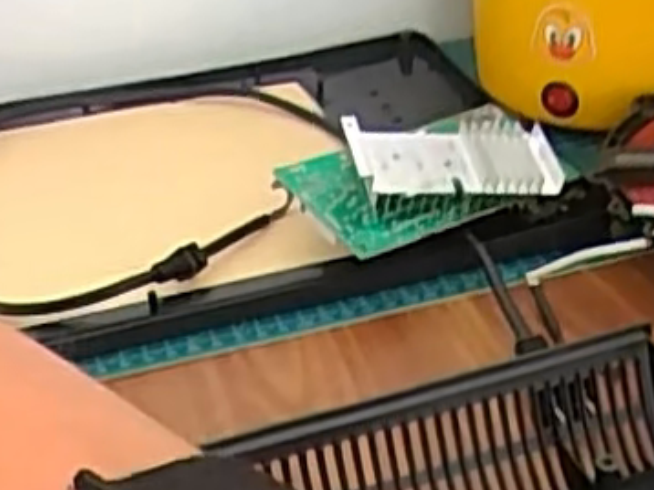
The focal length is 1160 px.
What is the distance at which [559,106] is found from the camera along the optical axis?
0.650 metres

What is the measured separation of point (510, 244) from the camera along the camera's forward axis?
0.552 m

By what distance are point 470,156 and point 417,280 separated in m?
0.071

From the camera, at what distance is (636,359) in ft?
1.335

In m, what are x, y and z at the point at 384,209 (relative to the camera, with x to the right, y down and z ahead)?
(0.026, -0.016, 0.530)

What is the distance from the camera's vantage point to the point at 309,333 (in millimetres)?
515

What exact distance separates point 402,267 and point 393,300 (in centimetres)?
1.7

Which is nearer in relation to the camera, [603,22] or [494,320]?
[494,320]

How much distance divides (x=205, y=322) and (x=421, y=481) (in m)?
0.160

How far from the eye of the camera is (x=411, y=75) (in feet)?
2.583

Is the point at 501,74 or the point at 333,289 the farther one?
the point at 501,74

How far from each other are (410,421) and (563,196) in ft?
0.704

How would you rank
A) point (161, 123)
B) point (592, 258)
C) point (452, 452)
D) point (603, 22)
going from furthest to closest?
1. point (161, 123)
2. point (603, 22)
3. point (592, 258)
4. point (452, 452)

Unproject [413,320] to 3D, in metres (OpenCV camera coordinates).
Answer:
(0.039, 0.034, 0.525)

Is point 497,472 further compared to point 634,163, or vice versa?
point 634,163

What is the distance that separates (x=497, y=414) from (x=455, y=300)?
13.8cm

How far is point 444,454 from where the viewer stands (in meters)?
0.391

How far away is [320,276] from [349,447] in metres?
0.169

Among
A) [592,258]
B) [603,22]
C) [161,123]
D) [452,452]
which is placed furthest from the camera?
[161,123]

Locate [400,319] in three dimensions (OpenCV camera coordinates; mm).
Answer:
(34, 33, 525)

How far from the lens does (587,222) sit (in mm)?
548

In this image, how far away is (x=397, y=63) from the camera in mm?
800

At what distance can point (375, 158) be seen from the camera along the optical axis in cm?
54.9
